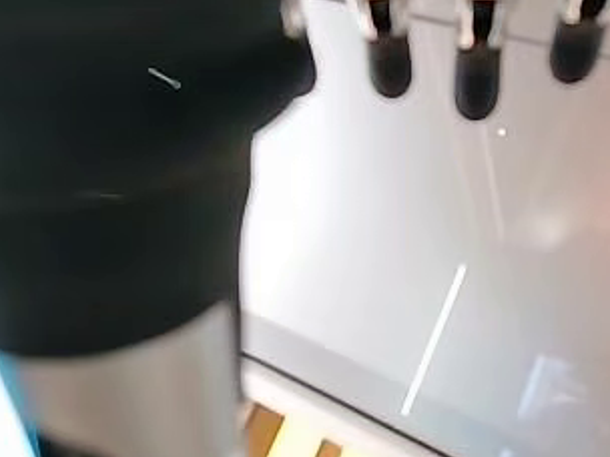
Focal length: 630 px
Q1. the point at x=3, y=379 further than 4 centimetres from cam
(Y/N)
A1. Y

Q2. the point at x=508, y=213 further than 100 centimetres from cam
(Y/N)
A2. N

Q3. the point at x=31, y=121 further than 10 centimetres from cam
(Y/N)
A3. N

